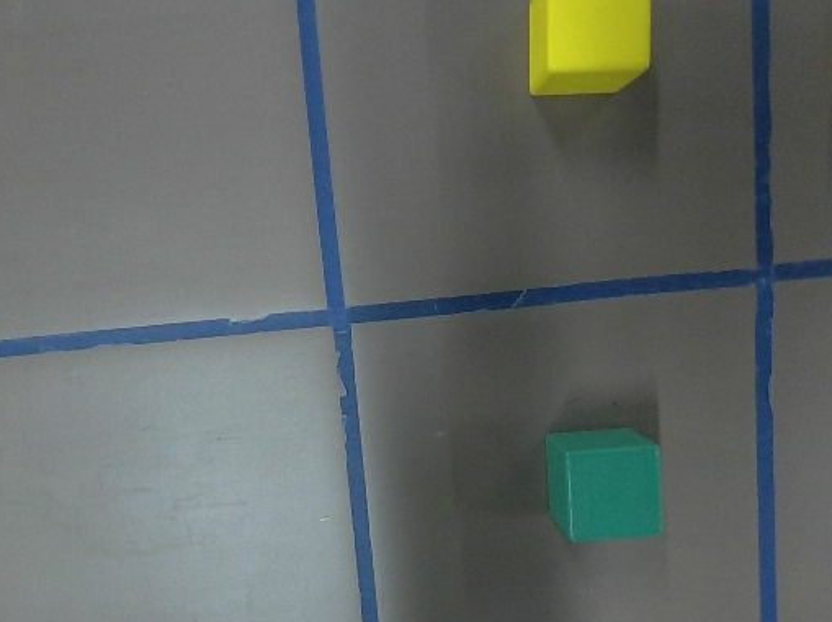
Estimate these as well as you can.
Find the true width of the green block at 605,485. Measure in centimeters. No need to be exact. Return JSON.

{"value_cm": 6}

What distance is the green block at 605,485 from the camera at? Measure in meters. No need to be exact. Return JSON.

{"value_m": 0.40}

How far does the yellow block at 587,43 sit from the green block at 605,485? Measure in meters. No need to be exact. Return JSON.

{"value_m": 0.22}

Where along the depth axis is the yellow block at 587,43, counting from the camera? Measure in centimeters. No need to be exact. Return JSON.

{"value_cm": 36}

